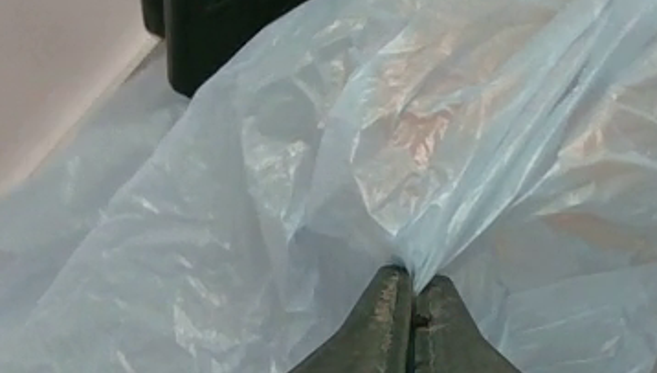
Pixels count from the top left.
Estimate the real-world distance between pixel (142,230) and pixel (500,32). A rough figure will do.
3 in
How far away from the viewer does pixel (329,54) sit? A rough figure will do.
6 in
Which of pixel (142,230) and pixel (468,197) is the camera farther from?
pixel (142,230)
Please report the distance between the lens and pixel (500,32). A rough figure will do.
6 in
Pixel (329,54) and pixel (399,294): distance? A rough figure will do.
2 in
